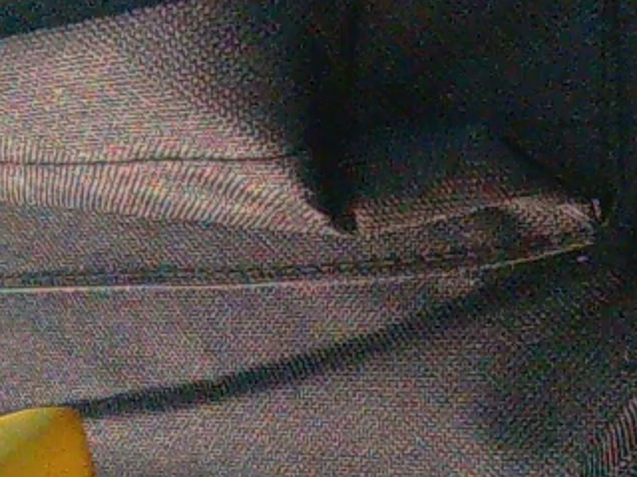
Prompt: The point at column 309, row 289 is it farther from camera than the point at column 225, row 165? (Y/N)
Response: Y.

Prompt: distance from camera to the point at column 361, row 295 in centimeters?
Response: About 14.6cm.

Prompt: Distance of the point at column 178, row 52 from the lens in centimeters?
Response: About 11.6cm.

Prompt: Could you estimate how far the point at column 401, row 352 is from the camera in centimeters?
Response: About 14.3cm.

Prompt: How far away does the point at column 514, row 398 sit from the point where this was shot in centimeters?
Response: About 13.2cm.

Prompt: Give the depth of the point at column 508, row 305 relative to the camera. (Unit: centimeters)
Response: About 13.3cm.

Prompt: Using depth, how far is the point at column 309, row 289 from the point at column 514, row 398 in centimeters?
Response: About 4.3cm.

